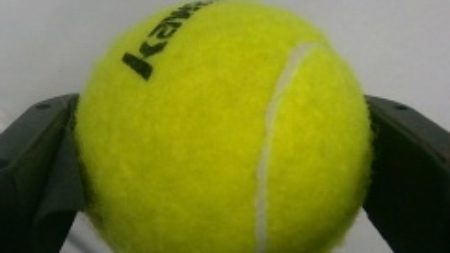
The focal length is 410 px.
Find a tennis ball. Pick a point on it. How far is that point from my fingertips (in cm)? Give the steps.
Where the fingertips would meet: at (217, 129), depth ≈ 10.8 cm
Tennis ball: at (224, 133), depth ≈ 6.5 cm
Forward = object depth − fingertip depth = 6.5 − 10.8 = -4.3 cm
Right of the fingertips ≈ -0.1 cm
Down from the fingertips ≈ 0.2 cm
Straight-line distance = √(forward² + right² + down²) = √((-4.3)² + (-0.1)² + 0.2²) = 4.3 cm
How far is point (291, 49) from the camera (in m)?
0.072
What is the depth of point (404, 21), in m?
0.213
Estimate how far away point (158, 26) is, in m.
0.076
